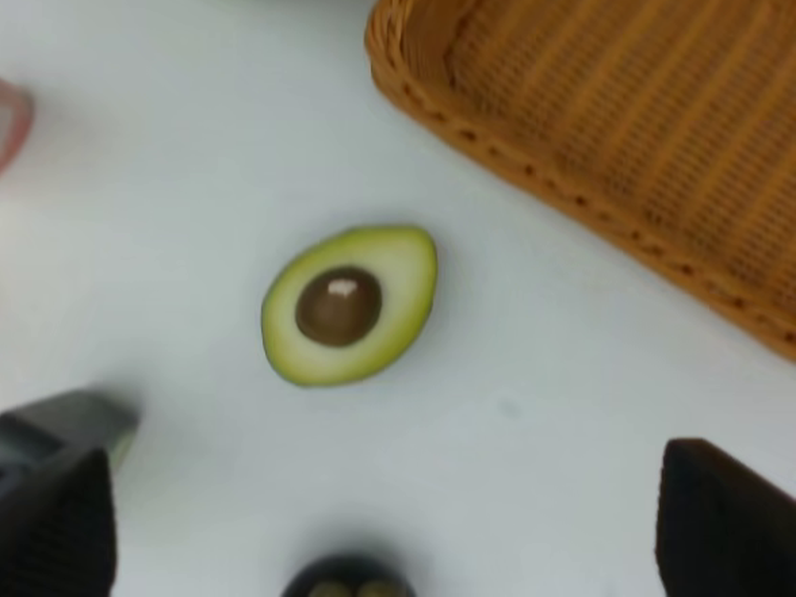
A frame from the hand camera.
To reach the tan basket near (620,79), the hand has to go right.
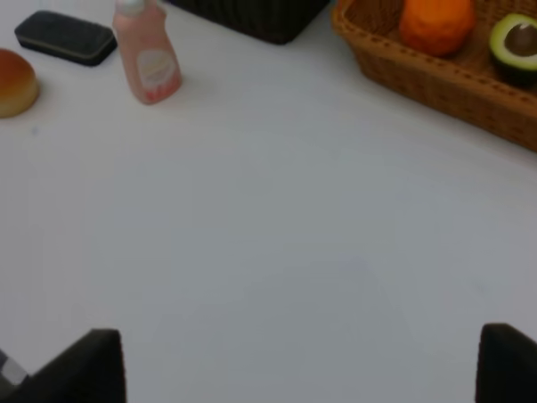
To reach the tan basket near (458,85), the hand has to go right.
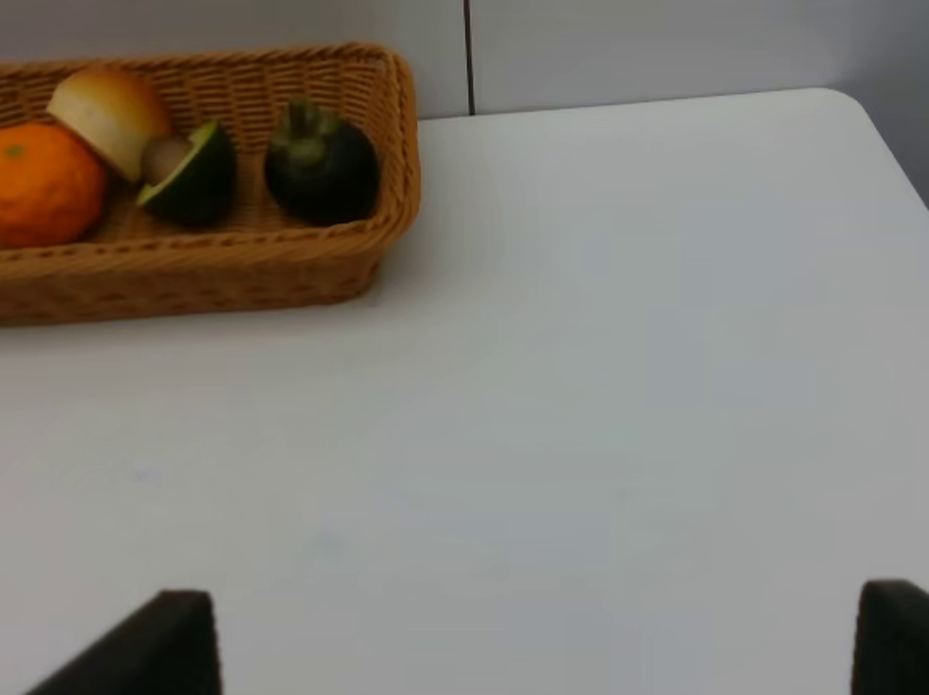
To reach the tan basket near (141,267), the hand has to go left.
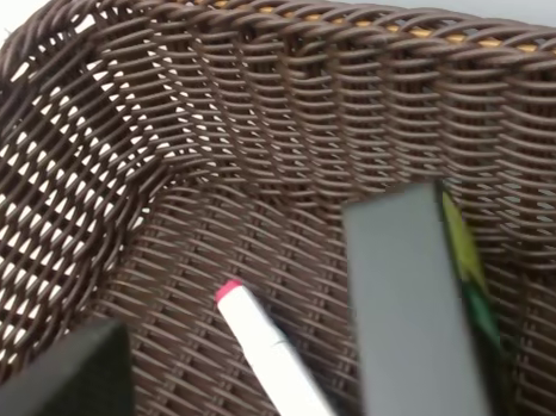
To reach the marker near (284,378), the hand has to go left.
